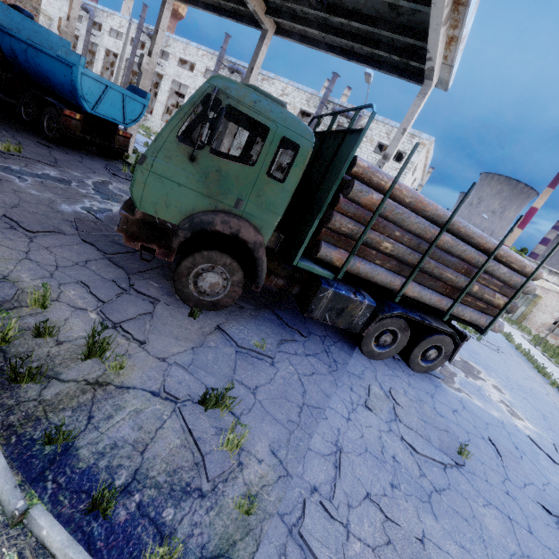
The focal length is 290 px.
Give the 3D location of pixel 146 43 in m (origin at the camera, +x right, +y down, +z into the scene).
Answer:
(-17.07, -30.40, 36.42)

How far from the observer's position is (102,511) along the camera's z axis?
7.36 feet

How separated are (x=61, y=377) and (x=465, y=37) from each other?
11940 mm

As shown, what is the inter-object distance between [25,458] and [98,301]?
94.9 inches

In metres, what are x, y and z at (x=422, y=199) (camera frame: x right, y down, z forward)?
(2.56, -1.44, 5.10)

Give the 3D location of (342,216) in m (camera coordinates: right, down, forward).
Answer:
(1.12, -1.12, 5.01)

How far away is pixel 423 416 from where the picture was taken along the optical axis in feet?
18.8

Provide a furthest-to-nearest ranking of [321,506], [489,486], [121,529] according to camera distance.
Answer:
1. [489,486]
2. [321,506]
3. [121,529]

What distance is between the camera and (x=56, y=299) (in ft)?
13.2

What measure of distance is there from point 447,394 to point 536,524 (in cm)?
290

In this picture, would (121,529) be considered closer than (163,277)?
Yes

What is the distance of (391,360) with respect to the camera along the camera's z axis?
24.6 ft

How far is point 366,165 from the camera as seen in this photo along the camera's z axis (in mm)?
4631

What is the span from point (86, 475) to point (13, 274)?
321 cm

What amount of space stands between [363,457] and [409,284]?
341cm

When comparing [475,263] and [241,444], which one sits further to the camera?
[475,263]

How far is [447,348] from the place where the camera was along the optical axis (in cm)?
736

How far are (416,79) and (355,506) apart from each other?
495 inches

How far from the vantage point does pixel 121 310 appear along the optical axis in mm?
4361

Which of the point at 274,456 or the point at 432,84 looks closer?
the point at 274,456

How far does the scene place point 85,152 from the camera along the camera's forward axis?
12.0m

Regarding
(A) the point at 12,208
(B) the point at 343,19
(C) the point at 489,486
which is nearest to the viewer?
(C) the point at 489,486

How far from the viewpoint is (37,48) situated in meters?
10.2
